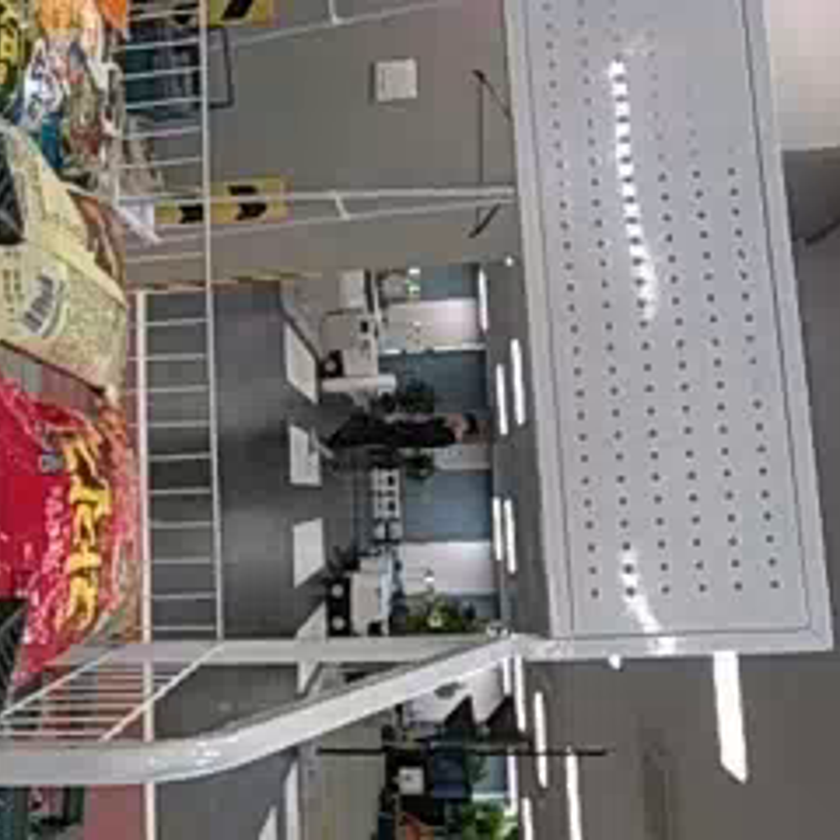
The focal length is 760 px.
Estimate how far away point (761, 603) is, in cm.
53.5
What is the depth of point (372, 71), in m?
2.309
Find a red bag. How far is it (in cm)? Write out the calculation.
Position in the image: (43, 481)
Edge pixels: (43, 404), (43, 666)
Span in pixels = 666 - 404 = 262 px
Physical span ≈ 14.2 cm
Distance from the camera = focal length × physical span / span in pixels = 760 × 14.2 / 262 = 41.2 cm
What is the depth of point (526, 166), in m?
0.592
